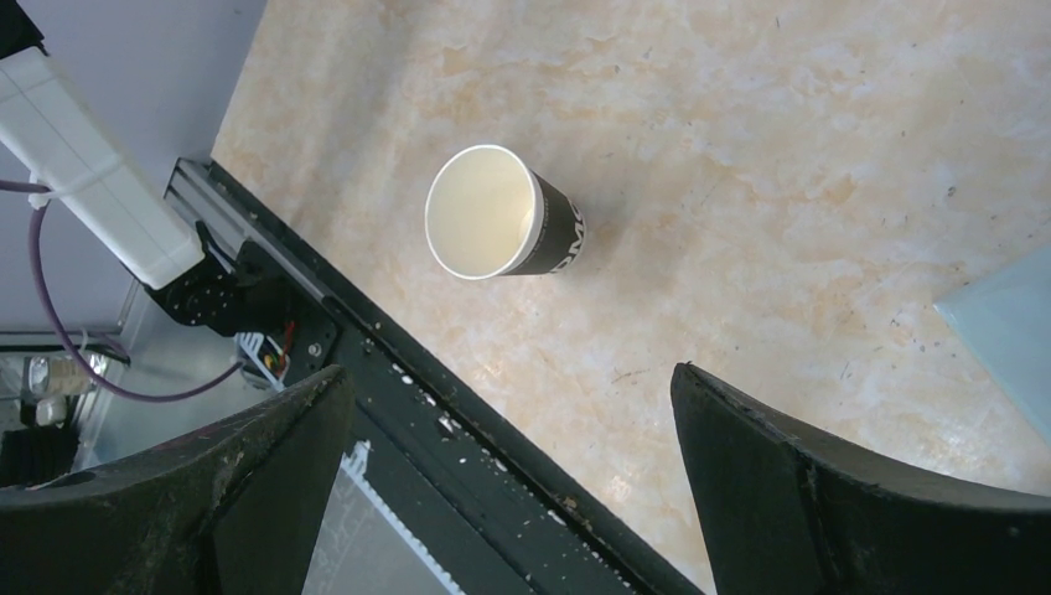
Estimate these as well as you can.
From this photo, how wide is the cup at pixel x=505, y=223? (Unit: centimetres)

10.1 cm

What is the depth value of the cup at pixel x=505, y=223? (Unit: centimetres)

43.5 cm

